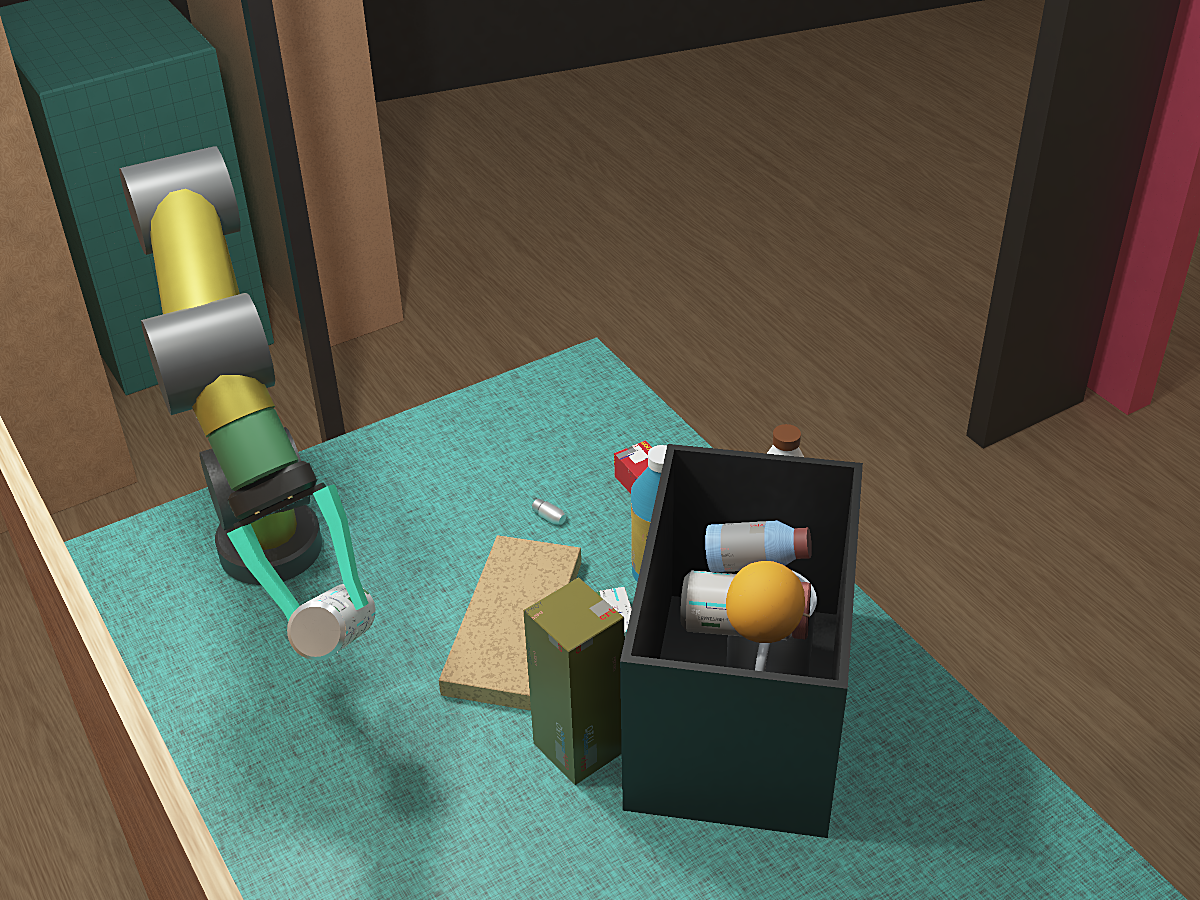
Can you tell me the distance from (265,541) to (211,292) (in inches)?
15.30

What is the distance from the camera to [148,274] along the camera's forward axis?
324.4 centimetres

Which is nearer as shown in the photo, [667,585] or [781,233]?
[667,585]

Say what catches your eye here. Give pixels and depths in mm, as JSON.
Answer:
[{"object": "bottle", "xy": [754, 544], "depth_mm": 1472}, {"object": "plug", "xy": [549, 511], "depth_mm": 1785}]

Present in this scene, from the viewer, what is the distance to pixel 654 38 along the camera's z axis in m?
4.565

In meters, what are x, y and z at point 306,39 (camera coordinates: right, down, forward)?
(-0.590, -0.825, 3.041)

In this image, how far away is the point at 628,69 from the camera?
14.882 feet

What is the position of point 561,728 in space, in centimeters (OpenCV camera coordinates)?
(-3.7, 27.1, 147.0)

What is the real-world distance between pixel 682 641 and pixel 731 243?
90.36 inches

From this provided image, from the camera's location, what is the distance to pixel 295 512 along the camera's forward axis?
5.798ft

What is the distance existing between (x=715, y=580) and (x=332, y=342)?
217.8 cm

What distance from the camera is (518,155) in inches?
163.87

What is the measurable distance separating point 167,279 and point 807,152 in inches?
116.17

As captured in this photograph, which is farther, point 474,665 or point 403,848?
point 474,665

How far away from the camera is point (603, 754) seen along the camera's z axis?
4.961 feet

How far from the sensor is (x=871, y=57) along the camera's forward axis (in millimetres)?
4564

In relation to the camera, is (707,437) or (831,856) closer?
(831,856)

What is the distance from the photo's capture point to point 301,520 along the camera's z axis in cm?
175.7
